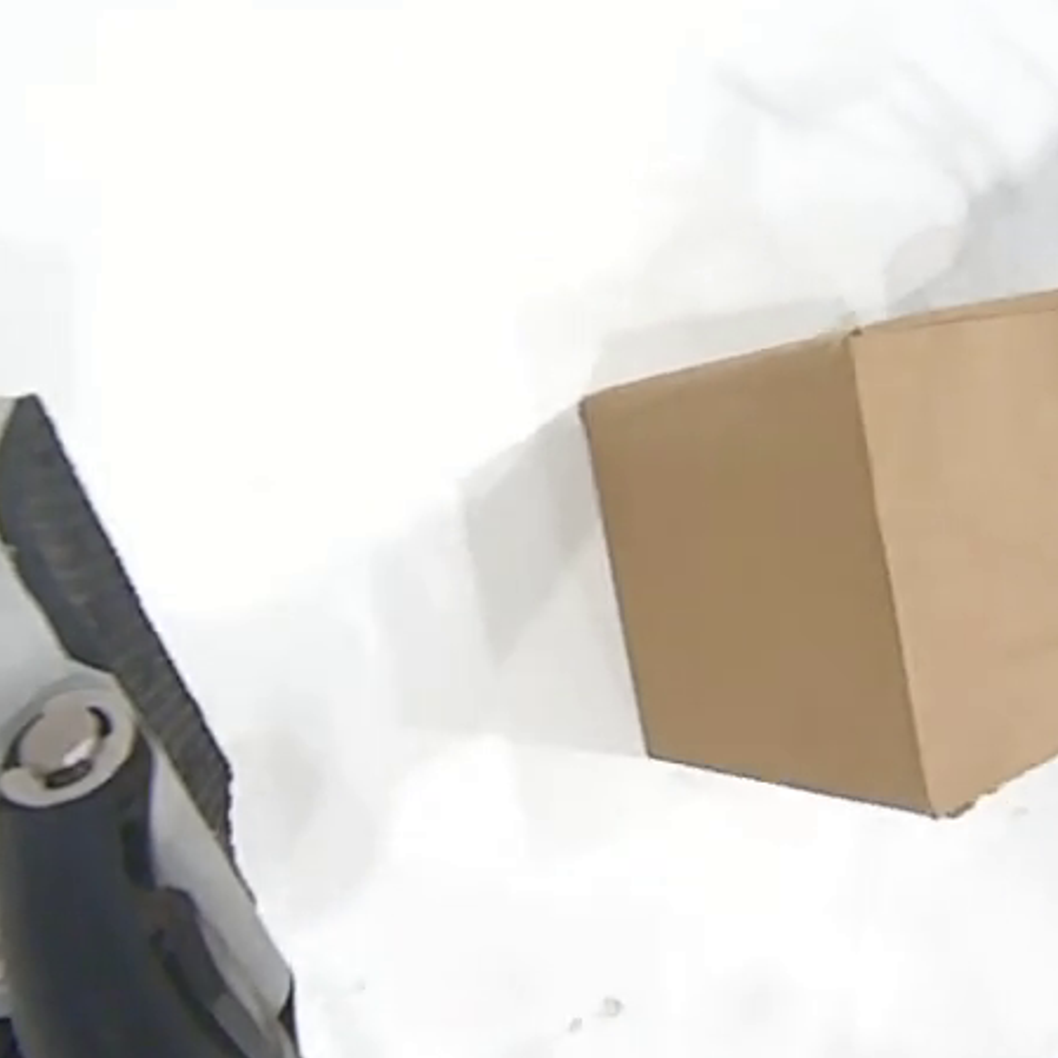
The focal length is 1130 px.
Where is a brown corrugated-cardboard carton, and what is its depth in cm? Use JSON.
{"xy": [877, 550], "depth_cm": 18.3}
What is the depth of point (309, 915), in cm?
20.1
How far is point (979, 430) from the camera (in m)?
0.197
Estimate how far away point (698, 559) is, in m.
0.219
